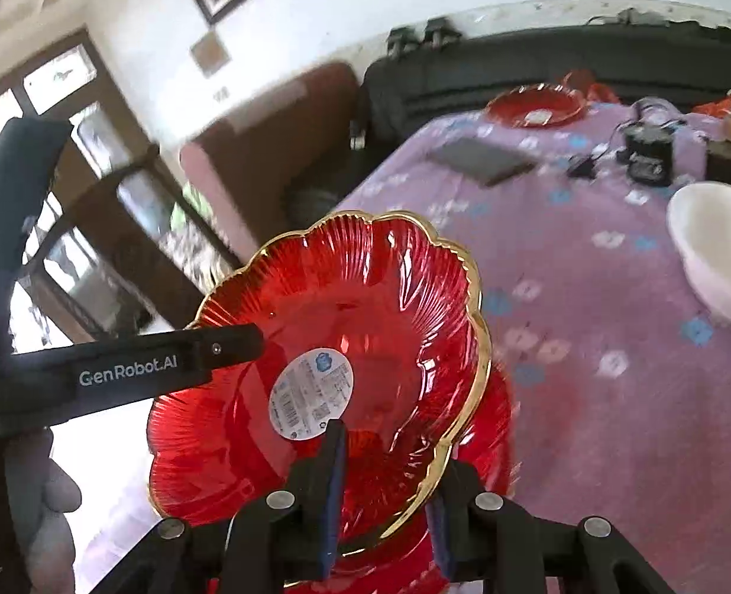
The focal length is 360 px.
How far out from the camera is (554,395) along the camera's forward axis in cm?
18.2

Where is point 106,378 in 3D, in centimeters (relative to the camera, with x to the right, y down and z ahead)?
(-6.6, 1.9, 7.3)

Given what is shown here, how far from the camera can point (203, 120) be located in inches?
92.04

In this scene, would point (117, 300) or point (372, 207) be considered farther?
point (117, 300)

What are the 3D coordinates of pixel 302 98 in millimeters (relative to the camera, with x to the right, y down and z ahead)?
(-270, -850, 1367)

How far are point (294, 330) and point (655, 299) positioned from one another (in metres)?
0.23

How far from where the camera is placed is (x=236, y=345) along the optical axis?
6.19 inches

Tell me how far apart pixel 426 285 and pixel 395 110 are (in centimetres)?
151.5

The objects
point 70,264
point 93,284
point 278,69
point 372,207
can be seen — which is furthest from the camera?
point 93,284

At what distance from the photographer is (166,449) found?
141mm

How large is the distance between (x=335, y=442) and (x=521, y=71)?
146.8 centimetres

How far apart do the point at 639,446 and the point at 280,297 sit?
207mm

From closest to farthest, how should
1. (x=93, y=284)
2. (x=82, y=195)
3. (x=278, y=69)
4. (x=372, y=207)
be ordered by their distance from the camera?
(x=372, y=207) < (x=82, y=195) < (x=278, y=69) < (x=93, y=284)

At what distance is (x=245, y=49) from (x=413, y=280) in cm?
234.4

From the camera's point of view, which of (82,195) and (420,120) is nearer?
(82,195)

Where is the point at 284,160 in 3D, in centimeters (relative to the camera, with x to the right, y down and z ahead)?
(-32.1, -54.3, 134.4)

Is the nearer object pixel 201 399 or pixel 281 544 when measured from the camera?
pixel 281 544

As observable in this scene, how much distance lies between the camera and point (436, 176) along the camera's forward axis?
17.29 inches

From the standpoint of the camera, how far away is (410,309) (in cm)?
14.5

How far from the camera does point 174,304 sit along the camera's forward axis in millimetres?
701

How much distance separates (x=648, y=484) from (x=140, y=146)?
11.592ft

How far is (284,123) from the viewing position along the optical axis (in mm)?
1312

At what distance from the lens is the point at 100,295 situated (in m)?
2.45
